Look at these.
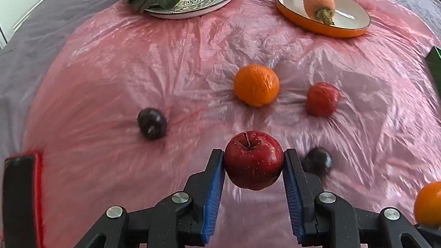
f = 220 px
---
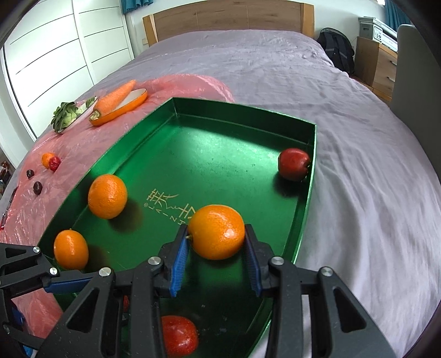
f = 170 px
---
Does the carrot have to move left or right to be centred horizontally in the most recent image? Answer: right
